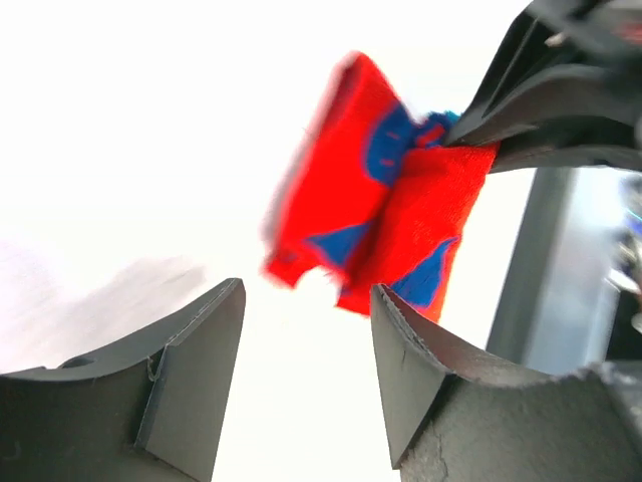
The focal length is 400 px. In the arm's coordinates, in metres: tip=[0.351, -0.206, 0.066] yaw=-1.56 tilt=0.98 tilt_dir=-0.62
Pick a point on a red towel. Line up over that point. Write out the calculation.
Red towel: pixel (371, 215)
Spot straight below the gripper: (240, 269)
Error right in the picture ≈ 0.078 m
Error up in the picture ≈ 0.023 m
Picture right, in the arm's axes = (cos(yaw), sin(yaw)) = (cos(-1.56), sin(-1.56)) = (0.011, -1.000)
Picture up, in the arm's axes = (-sin(yaw), cos(yaw)) = (1.000, 0.011)
Move = error right × picture right + error up × picture up = 0.078 × (0.011, -1.000) + 0.023 × (1.000, 0.011) = (0.024, -0.078) m
Goal = tip + move = (0.351, -0.206) + (0.024, -0.078) = (0.375, -0.284) m
Distance to move = √(0.024² + (-0.078)²) = 0.082 m
Lined up before moving (within 0.02 m)? 0.082 ≥ 0.02, so no
